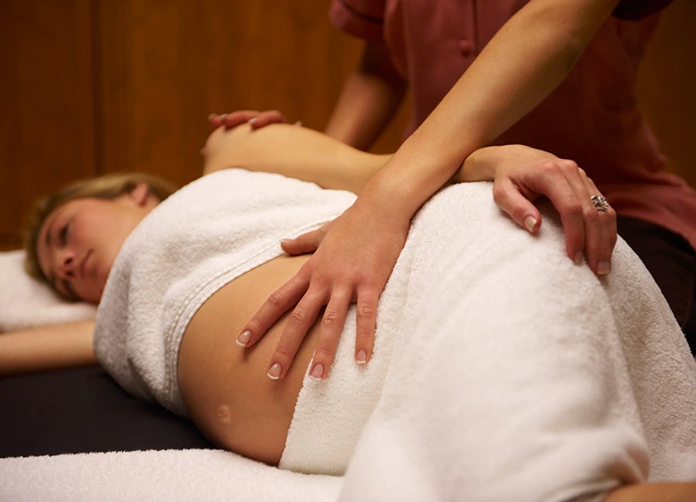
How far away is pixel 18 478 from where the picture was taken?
0.73 metres

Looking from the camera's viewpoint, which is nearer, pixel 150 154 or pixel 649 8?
pixel 649 8

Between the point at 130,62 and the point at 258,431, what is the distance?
2.26 meters

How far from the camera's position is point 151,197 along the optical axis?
1.44 metres

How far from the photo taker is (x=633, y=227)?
1.02 meters

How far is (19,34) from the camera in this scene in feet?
8.87

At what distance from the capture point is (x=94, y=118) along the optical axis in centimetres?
278

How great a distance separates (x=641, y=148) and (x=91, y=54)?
7.27ft

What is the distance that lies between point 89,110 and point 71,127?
95mm

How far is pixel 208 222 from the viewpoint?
0.96m

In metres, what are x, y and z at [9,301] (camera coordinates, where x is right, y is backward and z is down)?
(-0.69, -1.47, 0.10)

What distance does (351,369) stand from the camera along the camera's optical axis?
2.33ft

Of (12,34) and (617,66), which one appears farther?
(12,34)

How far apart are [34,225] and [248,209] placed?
732 millimetres

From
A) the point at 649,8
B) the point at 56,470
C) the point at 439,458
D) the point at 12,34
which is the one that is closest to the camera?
the point at 439,458

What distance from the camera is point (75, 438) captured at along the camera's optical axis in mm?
913

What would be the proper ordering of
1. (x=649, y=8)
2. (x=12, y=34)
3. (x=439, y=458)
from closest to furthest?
1. (x=439, y=458)
2. (x=649, y=8)
3. (x=12, y=34)

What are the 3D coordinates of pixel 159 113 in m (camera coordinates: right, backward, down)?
(-0.72, -2.76, -0.53)

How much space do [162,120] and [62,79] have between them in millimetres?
408

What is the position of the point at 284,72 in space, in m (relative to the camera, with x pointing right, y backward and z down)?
(-0.24, -2.78, -0.69)

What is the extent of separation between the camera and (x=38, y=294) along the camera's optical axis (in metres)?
1.50

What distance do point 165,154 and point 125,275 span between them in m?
1.85

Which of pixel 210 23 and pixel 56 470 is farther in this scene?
pixel 210 23
